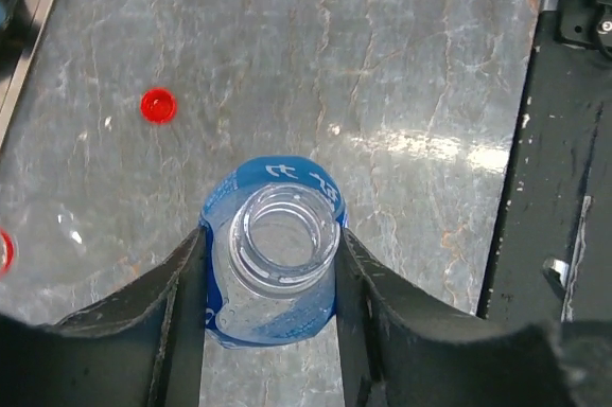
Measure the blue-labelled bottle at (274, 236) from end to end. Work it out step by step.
Physical size ≈ 6.1 cm
Endpoints: (269, 157), (281, 343)
Size in pixels = √((281 − 269)² + (343 − 157)²) = 186 px
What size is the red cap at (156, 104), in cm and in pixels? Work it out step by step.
Physical size ≈ 3.1 cm
Endpoints: (146, 93), (171, 119)
Size in pixels = √((171 − 146)² + (119 − 93)²) = 36 px
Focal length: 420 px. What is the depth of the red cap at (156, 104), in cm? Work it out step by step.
Distance = focal length × physical size ÷ size in pixels = 420 × 3.1 ÷ 36 = 36.2 cm
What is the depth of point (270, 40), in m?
0.367
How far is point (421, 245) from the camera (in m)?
0.356
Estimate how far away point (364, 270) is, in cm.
10.1
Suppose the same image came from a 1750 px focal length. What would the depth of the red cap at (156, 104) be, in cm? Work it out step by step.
Distance = focal length × physical size ÷ size in pixels = 1750 × 3.1 ÷ 36 = 150.7 cm
